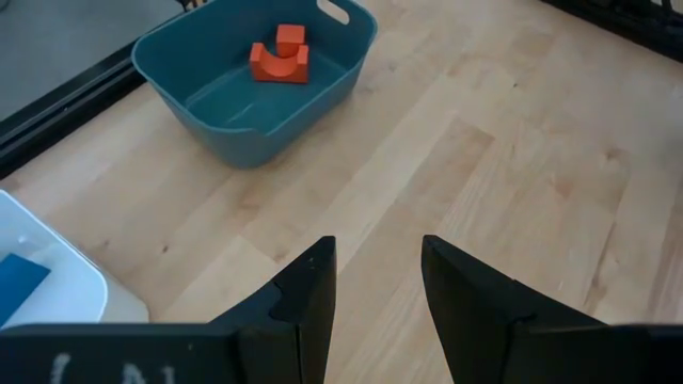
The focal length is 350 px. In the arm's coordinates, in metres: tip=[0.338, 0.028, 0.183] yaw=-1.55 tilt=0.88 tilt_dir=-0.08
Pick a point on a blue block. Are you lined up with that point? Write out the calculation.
Blue block: at (22, 273)
Spot straight below the gripper: (330, 339)
Gap right in the image ≈ -0.240 m
Gap up in the image ≈ 0.043 m
Image right, in the arm's axes = (cos(yaw), sin(yaw)) = (cos(-1.55), sin(-1.55)) = (0.021, -1.000)
Image up, in the arm's axes = (-sin(yaw), cos(yaw)) = (1.000, 0.021)
Move = gap right * image right + gap up * image up = -0.240 * (0.021, -1.000) + 0.043 * (1.000, 0.021) = (0.038, 0.241) m
Target = tip + move = (0.338, 0.028) + (0.038, 0.241) = (0.376, 0.269) m
Length of the move = sqrt(0.038^2 + 0.241^2) = 0.244 m
Lined up (within 0.02 m)? 0.244 >= 0.02, so no
